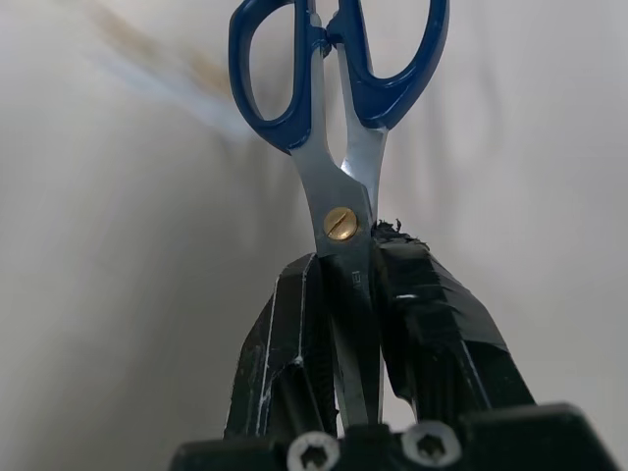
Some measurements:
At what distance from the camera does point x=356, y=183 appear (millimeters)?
95 mm

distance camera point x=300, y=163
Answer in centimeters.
10.0 cm

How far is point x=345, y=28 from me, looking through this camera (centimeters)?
10.3 cm

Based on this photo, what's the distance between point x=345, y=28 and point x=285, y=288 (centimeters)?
7.3 cm

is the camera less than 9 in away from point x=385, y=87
yes

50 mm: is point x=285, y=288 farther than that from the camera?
yes

